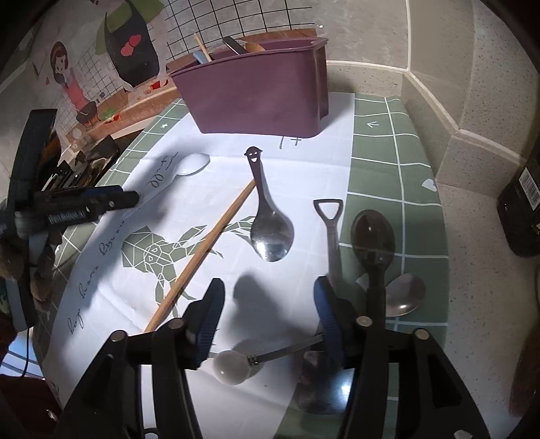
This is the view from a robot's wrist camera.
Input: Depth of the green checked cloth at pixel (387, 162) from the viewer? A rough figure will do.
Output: Its depth is about 17 cm.
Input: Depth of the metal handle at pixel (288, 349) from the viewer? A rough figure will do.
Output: Its depth is about 11 cm.
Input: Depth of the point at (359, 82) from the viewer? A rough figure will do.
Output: Its depth is about 25 cm.
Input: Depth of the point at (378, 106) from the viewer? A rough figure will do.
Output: Its depth is about 22 cm.
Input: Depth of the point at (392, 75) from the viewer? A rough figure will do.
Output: Its depth is about 21 cm.
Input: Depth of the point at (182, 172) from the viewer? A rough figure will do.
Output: Its depth is about 23 cm.
